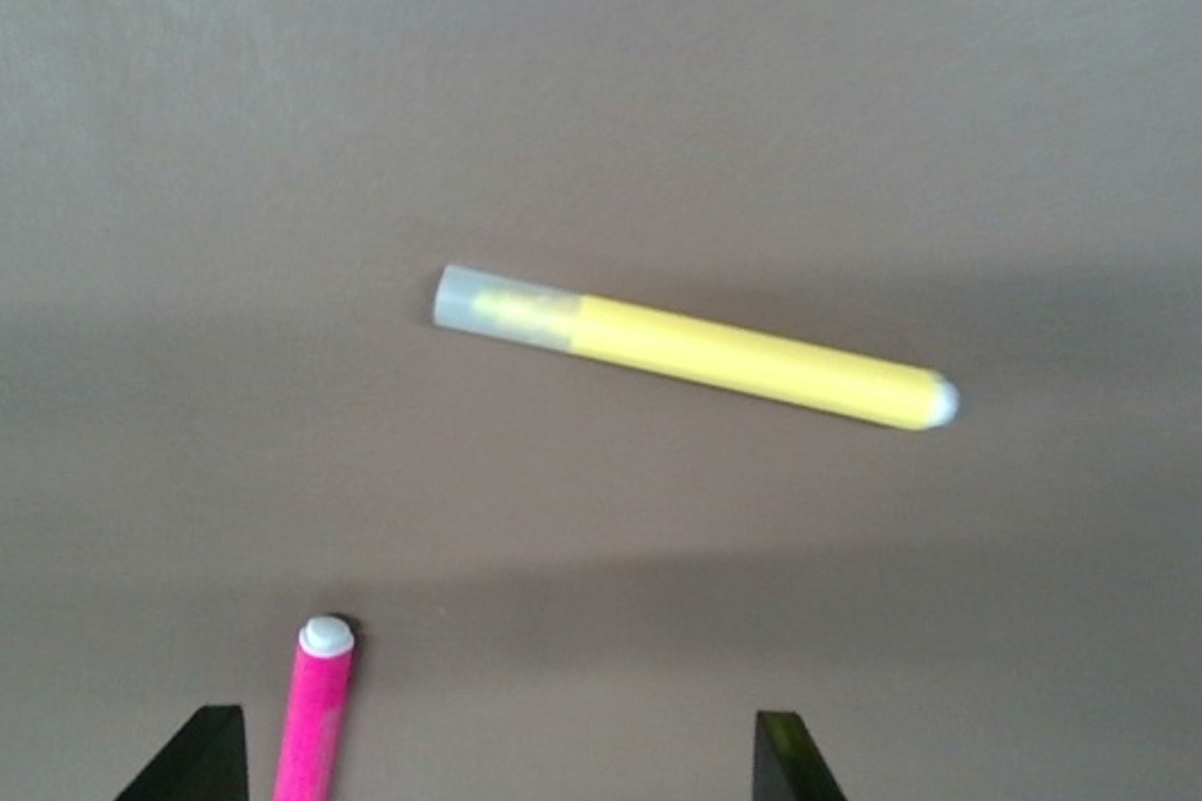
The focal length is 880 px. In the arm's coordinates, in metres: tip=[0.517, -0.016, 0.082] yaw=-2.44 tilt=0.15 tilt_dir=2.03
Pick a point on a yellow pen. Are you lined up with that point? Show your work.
Yellow pen: pixel (586, 325)
Where the gripper would land: (536, 552)
Error right in the image ≈ 0.014 m
Error up in the image ≈ 0.066 m
Image right, in the arm's axes = (cos(yaw), sin(yaw)) = (cos(-2.44), sin(-2.44)) = (-0.764, -0.645)
Image up, in the arm's axes = (-sin(yaw), cos(yaw)) = (0.645, -0.764)
Move = error right × image right + error up × image up = 0.014 × (-0.764, -0.645) + 0.066 × (0.645, -0.764) = (0.032, -0.059) m
Target = tip + move = (0.517, -0.016) + (0.032, -0.059) = (0.549, -0.075) m
Length of the move = √(0.032² + (-0.059)²) = 0.067 m
Lined up (within 0.02 m)? 0.067 ≥ 0.02, so no
